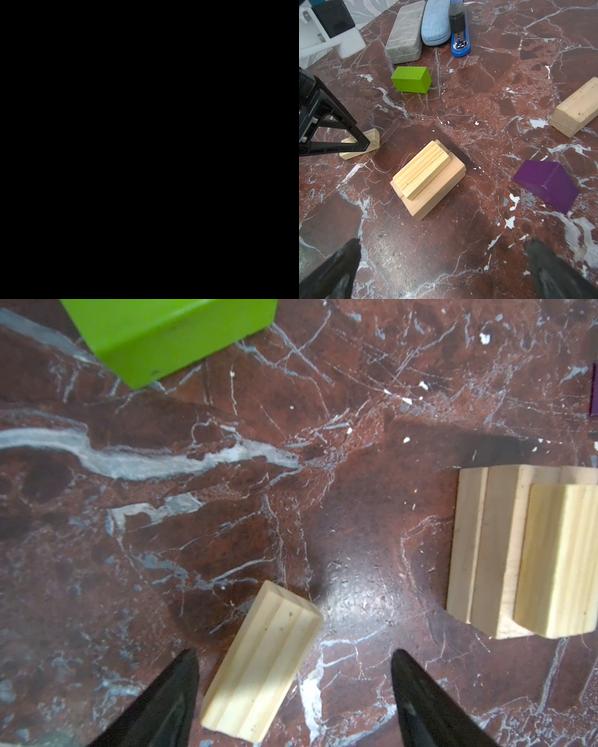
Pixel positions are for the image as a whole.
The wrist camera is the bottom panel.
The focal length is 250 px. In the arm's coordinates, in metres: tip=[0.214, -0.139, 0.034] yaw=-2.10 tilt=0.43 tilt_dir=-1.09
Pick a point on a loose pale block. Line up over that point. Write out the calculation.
Loose pale block: at (263, 663)
Going straight down, the gripper lands at: (287, 645)
Gap right in the image ≈ -0.010 m
Gap up in the image ≈ -0.006 m
Image right, in the arm's axes = (cos(yaw), sin(yaw)) = (cos(-2.10), sin(-2.10)) = (-0.505, -0.863)
Image up, in the arm's axes = (-sin(yaw), cos(yaw)) = (0.863, -0.505)
Move = gap right × image right + gap up × image up = -0.010 × (-0.505, -0.863) + (-0.006) × (0.863, -0.505) = (0.000, 0.012) m
Target = tip + move = (0.214, -0.139) + (0.000, 0.012) = (0.214, -0.127) m
Distance to move = √(0.000² + 0.012²) = 0.012 m
Lined up to begin with (within 0.02 m)? 0.012 < 0.02, so yes
